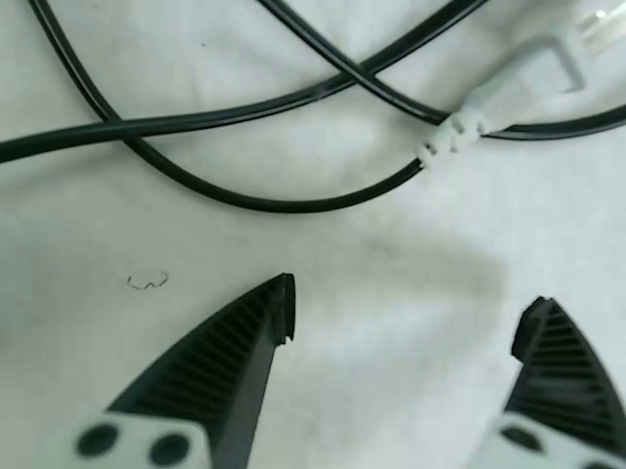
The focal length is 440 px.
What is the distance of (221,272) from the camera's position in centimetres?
12.3

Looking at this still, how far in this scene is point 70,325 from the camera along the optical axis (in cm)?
12.7

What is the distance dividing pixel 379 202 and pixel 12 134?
0.098 metres

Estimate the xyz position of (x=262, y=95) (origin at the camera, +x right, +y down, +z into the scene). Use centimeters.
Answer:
(-1.5, -3.5, 11.1)

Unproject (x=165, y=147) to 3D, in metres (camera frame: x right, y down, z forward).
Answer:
(-0.041, -0.023, 0.114)

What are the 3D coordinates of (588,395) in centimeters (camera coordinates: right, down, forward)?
(5.4, 3.2, 8.9)

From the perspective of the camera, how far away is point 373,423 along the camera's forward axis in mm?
135

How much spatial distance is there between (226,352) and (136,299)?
0.149 feet

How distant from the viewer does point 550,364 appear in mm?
97

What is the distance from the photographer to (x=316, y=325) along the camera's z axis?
0.127 metres

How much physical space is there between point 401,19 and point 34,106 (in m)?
0.095

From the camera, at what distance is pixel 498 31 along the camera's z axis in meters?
0.107

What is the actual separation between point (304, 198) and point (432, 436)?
0.274 feet

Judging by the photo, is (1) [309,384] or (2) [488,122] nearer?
(2) [488,122]

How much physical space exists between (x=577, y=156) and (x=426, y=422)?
0.286ft

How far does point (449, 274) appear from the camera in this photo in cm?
12.3

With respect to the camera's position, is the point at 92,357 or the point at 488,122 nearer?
the point at 488,122

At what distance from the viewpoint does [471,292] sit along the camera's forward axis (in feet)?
0.409

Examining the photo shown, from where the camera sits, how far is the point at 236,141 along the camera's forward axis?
11.4 centimetres

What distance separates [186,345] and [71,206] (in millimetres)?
55
